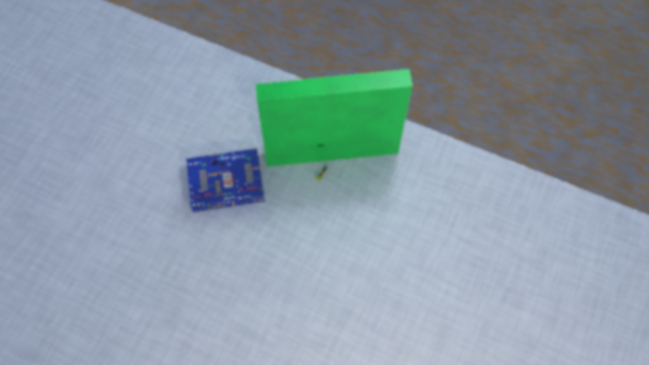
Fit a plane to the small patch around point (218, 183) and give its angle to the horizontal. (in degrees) 0°
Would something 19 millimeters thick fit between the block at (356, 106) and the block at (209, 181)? No
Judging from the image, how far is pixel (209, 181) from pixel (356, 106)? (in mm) 264 millimeters
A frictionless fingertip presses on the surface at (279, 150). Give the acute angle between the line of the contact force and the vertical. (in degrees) 90°
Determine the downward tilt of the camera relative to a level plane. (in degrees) 64°
